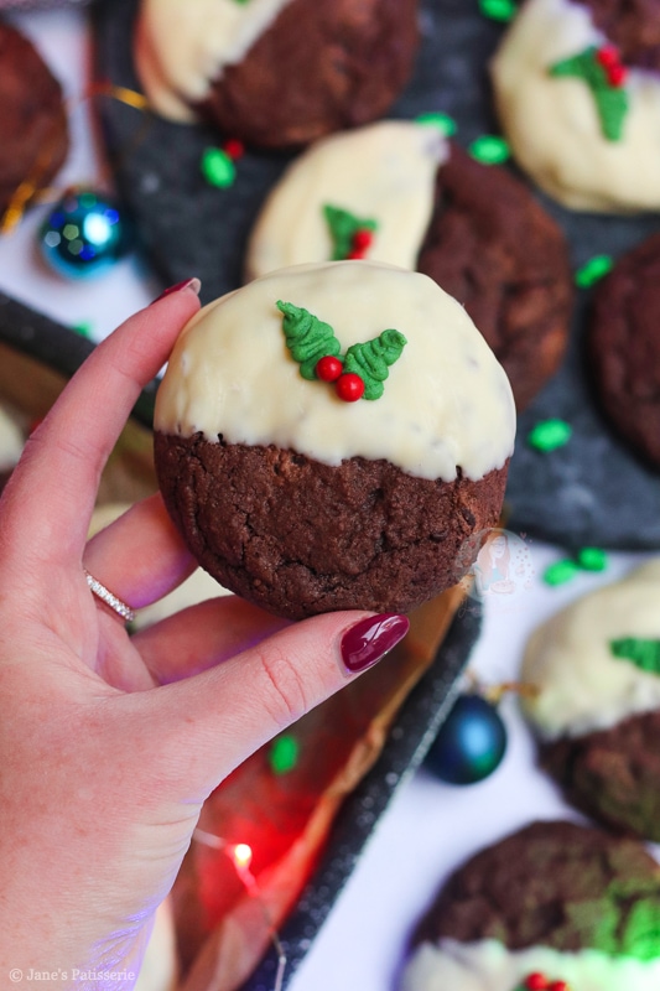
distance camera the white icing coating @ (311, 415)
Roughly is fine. roughly 29 centimetres
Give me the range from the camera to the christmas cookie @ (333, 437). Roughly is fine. roughly 29 centimetres
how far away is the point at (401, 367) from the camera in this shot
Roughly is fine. roughly 29 centimetres
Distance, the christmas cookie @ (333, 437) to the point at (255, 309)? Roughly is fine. roughly 3 centimetres
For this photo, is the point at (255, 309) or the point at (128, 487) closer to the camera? the point at (255, 309)
